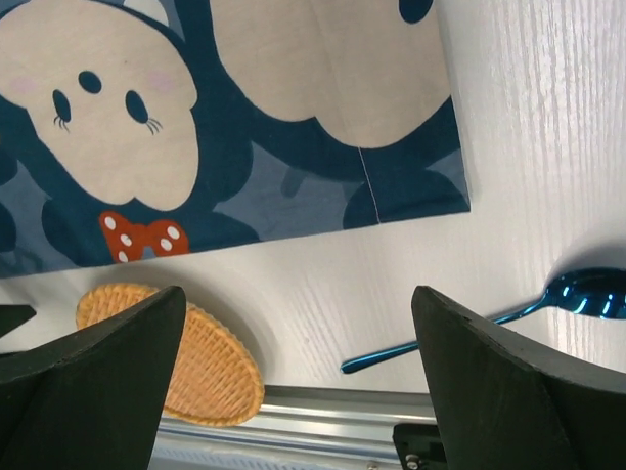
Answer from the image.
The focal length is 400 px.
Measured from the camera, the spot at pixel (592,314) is 21.1 cm away.
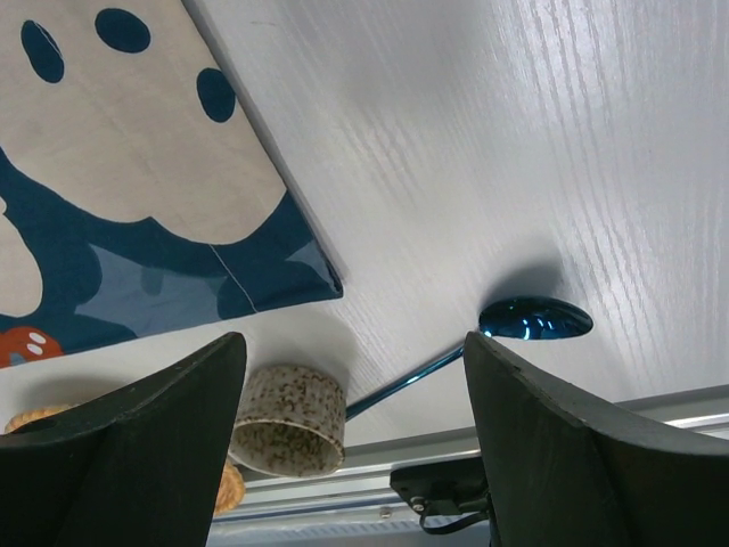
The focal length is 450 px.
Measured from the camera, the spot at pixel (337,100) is 15.5 cm away.
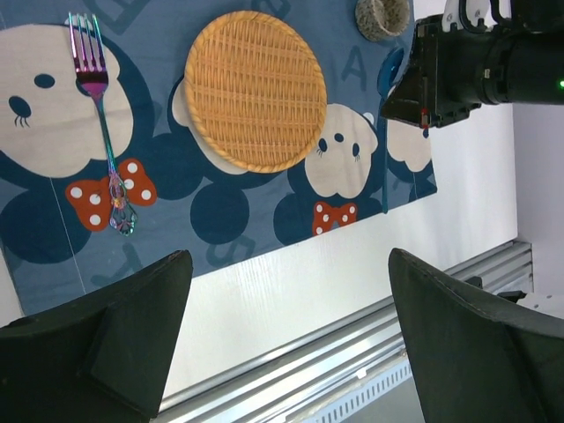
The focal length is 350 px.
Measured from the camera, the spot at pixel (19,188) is 30.1 cm away.
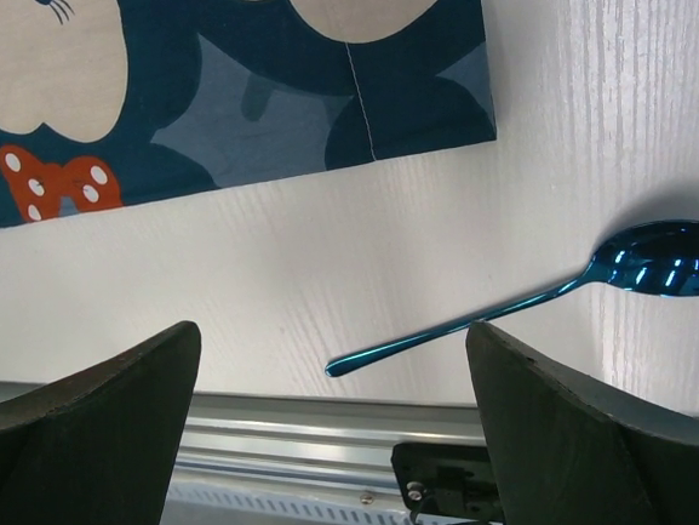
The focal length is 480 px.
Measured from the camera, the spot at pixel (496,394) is 12.3 cm away.
